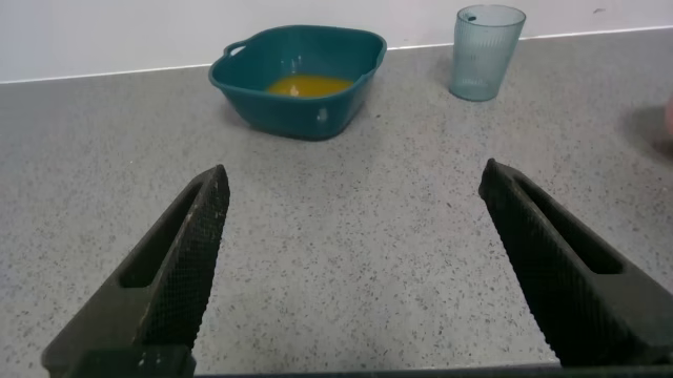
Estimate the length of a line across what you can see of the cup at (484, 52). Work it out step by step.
Physical size ≈ 7.4 cm
Opposite edges: (453, 46), (510, 57)
Size in the image = √((510 − 453)² + (57 − 46)²) = 58 px
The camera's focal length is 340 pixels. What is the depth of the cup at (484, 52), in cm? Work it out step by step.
Depth = focal length × physical size / size in the image = 340 × 7.4 / 58 = 43.4 cm
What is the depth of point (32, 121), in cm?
54.9
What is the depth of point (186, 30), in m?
0.618
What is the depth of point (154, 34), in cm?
62.1
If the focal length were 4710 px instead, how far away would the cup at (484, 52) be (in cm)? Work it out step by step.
Depth = focal length × physical size / size in the image = 4710 × 7.4 / 58 = 600.9 cm
